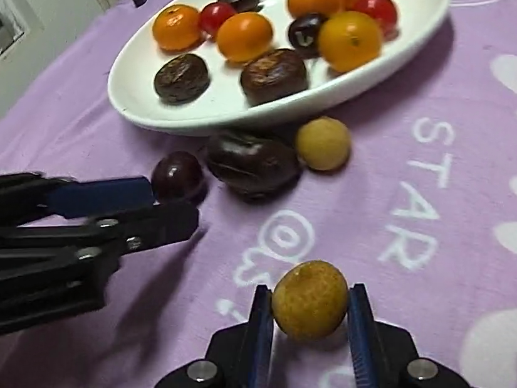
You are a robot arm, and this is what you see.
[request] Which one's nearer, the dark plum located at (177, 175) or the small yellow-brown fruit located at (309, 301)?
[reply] The small yellow-brown fruit
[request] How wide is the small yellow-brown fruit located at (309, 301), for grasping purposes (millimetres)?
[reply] 25 millimetres
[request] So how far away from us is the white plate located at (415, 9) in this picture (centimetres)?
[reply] 23.1 centimetres
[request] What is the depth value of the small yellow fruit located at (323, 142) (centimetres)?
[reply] 17.1 centimetres
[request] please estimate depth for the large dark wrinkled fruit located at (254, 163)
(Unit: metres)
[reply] 0.165 metres
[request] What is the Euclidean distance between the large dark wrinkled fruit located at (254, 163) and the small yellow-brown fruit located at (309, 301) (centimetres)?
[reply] 7.7 centimetres
